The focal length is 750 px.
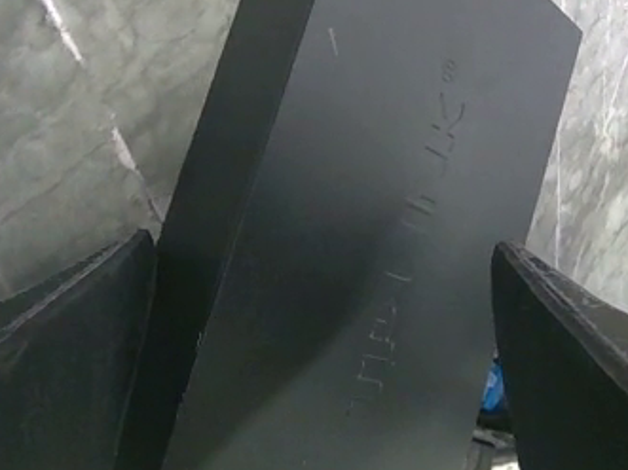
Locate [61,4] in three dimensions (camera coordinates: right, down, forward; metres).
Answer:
(-0.046, -0.042, 0.135)

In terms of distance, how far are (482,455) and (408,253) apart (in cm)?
9.7

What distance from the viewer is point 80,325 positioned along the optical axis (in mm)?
114

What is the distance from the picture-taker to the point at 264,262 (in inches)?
5.71

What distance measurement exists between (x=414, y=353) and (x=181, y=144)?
7.5 cm

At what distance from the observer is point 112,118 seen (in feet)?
0.48

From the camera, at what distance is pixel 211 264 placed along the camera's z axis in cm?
14.1

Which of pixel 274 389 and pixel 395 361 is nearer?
pixel 274 389

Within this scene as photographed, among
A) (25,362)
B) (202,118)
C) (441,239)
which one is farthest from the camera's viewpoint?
(441,239)

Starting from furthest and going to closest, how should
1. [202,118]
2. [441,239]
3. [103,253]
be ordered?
1. [441,239]
2. [202,118]
3. [103,253]

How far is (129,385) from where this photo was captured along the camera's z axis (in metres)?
0.14

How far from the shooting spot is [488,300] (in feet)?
0.66

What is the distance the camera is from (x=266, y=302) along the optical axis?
147 millimetres

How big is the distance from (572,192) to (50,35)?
203 mm

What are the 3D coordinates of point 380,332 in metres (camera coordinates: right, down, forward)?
(0.015, 0.022, 0.172)

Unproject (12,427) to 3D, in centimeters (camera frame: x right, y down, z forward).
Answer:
(-3.7, 2.3, 9.4)

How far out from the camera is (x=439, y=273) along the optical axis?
0.600 feet

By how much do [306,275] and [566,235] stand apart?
0.16m

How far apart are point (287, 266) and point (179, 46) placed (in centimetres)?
5.1

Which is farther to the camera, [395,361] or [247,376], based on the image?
[395,361]

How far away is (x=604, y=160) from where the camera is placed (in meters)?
0.29

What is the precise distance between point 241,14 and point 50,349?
0.09 metres

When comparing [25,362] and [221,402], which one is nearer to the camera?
[25,362]
